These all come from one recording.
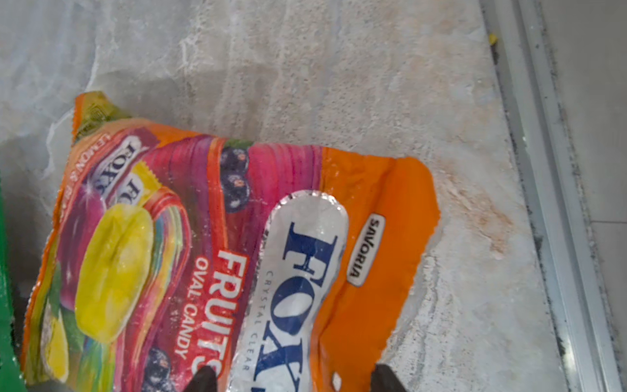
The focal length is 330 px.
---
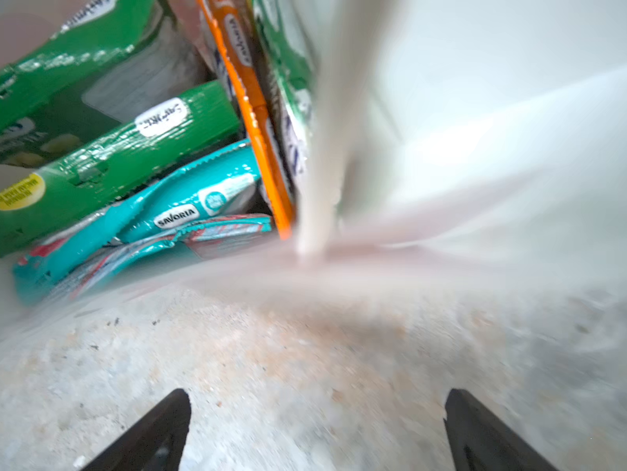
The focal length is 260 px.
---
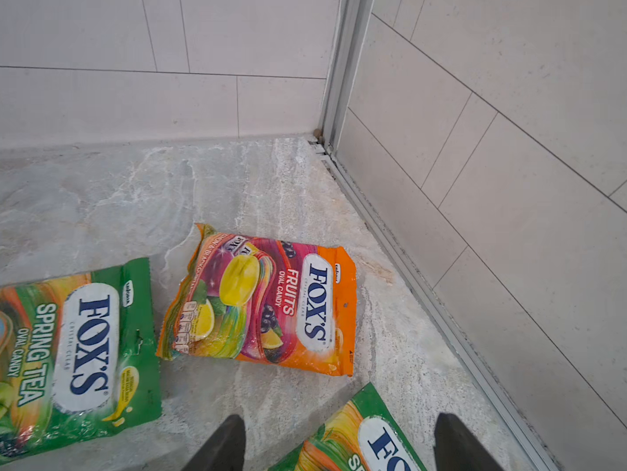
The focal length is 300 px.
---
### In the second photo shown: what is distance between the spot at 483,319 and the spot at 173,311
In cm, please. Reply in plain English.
The segment joining the spot at 483,319 and the spot at 173,311 has a length of 24.8 centimeters.

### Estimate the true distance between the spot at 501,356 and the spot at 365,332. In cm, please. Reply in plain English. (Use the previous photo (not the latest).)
The distance from the spot at 501,356 to the spot at 365,332 is 8.4 centimeters.

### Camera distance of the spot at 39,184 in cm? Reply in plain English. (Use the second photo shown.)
Measured from the camera, the spot at 39,184 is 22.0 centimeters away.

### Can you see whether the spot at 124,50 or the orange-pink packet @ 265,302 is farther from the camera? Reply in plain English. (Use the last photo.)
Of the pair the spot at 124,50 and the orange-pink packet @ 265,302, the one farther out is the spot at 124,50.

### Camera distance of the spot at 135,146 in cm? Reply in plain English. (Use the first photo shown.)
Looking through the camera, the spot at 135,146 is about 12.6 centimeters away.

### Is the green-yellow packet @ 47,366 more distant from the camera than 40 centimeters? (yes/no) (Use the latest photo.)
no

